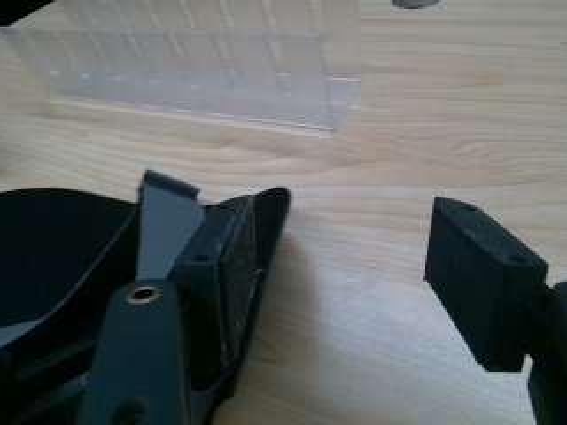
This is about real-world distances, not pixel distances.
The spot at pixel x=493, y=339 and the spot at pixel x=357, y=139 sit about 19.3 cm from each other.
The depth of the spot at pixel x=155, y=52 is 28.0 cm.
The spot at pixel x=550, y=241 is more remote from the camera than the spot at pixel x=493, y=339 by 10.0 cm.
